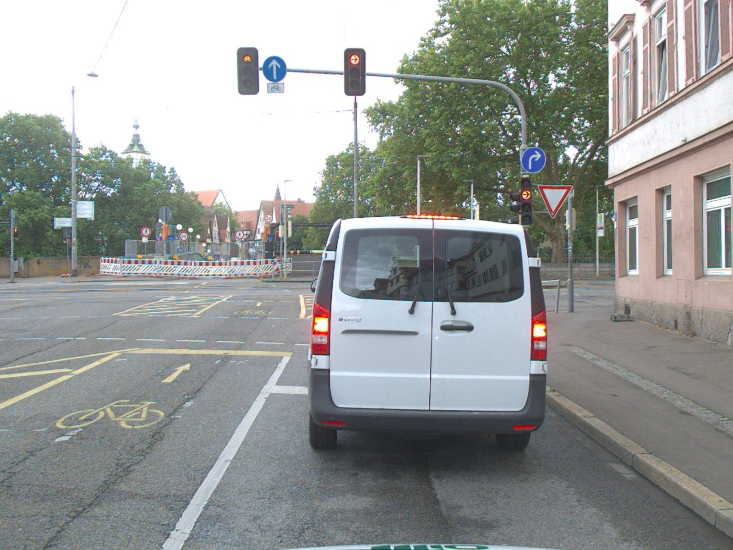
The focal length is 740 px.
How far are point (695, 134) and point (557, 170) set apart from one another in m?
35.9

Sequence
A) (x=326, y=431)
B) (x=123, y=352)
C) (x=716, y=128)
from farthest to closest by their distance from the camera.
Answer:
(x=716, y=128) → (x=123, y=352) → (x=326, y=431)

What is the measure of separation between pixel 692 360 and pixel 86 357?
358 inches

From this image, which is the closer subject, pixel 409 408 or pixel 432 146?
pixel 409 408

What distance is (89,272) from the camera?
48.2 meters

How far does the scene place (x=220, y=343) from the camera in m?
13.2

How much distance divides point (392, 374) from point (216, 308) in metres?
15.6

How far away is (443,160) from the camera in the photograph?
44299 mm

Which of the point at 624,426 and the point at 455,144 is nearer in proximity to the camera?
the point at 624,426

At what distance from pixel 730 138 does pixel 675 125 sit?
8.58 ft

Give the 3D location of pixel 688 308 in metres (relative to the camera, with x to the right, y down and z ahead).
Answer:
(6.27, 0.62, 14.18)

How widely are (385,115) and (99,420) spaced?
1588 inches

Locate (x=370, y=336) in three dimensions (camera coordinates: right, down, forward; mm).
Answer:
(33, 425, 5409)

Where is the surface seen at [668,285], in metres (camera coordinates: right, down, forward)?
(6.39, 0.20, 15.45)

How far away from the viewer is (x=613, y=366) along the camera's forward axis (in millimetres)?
10726

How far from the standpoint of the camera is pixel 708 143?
13102 millimetres

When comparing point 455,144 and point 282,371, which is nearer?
point 282,371

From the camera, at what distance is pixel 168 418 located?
7324 mm

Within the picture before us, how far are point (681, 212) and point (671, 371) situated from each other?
5.58 m

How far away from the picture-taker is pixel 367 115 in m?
45.5

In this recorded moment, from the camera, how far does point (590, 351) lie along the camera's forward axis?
12477 mm

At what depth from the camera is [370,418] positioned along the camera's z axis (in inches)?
212

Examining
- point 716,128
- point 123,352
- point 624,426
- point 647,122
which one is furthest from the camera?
point 647,122
